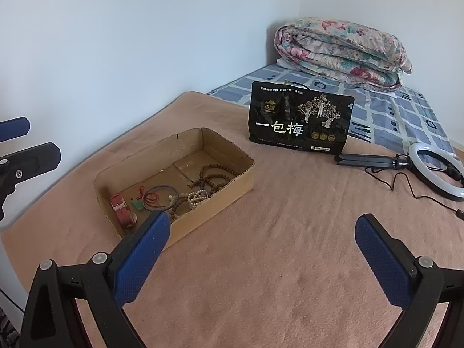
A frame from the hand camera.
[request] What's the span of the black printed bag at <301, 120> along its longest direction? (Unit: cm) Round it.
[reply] Roughly 24 centimeters.
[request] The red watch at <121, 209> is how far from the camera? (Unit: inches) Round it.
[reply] Roughly 11 inches.
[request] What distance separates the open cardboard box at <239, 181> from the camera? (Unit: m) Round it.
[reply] Roughly 0.36 meters.
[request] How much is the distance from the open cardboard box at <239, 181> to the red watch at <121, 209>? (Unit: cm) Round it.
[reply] Roughly 20 centimeters.
